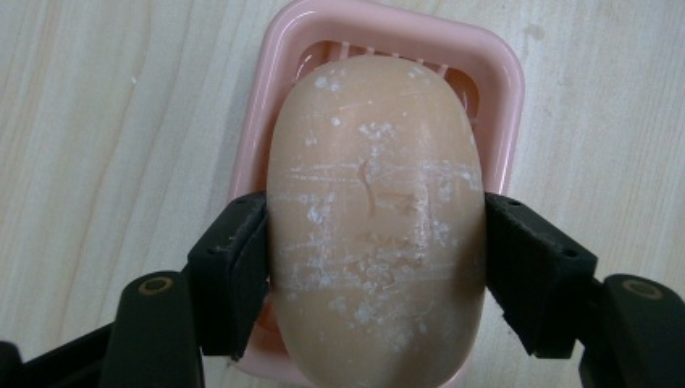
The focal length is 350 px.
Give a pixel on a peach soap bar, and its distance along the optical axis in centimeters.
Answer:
(375,219), 7.5 centimeters

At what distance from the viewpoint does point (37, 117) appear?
13.7 cm

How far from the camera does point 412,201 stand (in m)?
0.07

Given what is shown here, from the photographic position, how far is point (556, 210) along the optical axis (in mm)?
145

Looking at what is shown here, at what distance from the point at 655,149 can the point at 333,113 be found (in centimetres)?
14.8

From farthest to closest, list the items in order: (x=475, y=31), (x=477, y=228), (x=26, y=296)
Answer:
(x=26, y=296) → (x=475, y=31) → (x=477, y=228)

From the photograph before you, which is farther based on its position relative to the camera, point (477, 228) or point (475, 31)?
point (475, 31)

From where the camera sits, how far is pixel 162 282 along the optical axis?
0.07m

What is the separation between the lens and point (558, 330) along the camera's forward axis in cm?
7.0

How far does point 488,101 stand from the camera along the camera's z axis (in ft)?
0.38

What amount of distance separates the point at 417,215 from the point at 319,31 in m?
0.08

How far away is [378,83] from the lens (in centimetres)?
8.2

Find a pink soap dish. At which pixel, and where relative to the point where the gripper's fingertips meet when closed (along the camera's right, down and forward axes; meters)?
[506, 76], offset (0.043, -0.045, -0.002)

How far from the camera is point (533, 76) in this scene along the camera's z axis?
0.14 meters

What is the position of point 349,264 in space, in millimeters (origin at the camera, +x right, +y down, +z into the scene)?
(1, 15, 75)

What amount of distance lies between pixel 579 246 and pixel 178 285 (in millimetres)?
78

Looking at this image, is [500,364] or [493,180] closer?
[493,180]

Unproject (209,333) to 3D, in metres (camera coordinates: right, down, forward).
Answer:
(-0.027, 0.028, 0.070)

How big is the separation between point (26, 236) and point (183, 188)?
0.06 m
